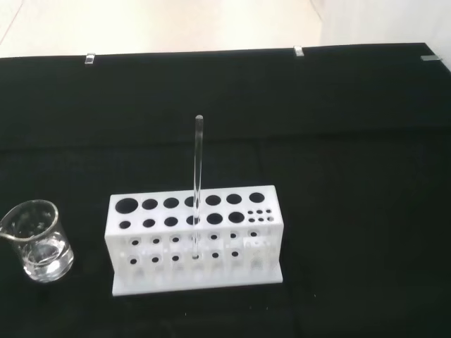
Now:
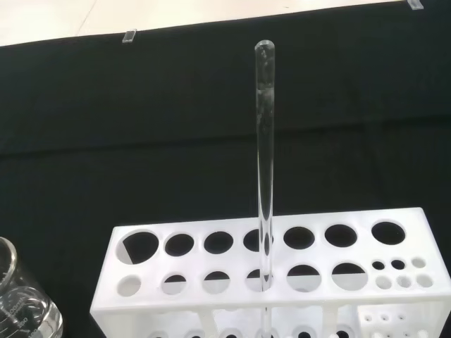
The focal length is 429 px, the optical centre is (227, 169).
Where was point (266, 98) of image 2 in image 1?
[199, 136]
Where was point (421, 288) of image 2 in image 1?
[268, 221]
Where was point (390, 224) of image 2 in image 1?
[258, 194]
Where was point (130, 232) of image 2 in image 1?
[120, 197]
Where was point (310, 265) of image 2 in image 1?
[218, 213]
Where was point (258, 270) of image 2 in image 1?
[192, 216]
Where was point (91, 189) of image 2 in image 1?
[78, 175]
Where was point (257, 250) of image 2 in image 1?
[192, 206]
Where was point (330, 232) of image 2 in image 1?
[229, 197]
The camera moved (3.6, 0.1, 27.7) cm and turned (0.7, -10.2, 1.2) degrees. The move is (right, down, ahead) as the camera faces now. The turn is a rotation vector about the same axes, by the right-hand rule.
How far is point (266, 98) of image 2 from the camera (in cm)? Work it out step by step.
In image 1: (199, 136)
Lens distortion: small
Without the rotation = (199, 136) rotated by (-0.7, 10.2, -1.2) degrees = (275, 141)
Shift in y = 141 - 98 = 43 px
Pixels from centre = 141 - 169 = -28 px
Depth = (focal length * move down - pixels from centre * move ahead) / shift = (429 * 0.1 - (-28) * 27.7) / 43 = (42.9 - (-775.6)) / 43 = 818.5 / 43 = 19.0 cm
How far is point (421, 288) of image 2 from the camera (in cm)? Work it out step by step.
In image 1: (268, 221)
Lens distortion: small
Without the rotation = (268, 221) rotated by (-0.7, 10.2, -1.2) degrees = (349, 226)
Shift in x = 349 - 421 = -72 px
Pixels from centre = 349 - 227 = 122 px
Depth = (focal length * move right - pixels from centre * move ahead) / shift = (429 * 3.6 - 122 * 27.7) / (-72) = (1544.4 - 3379.4) / (-72) = -1835 / (-72) = 25.5 cm
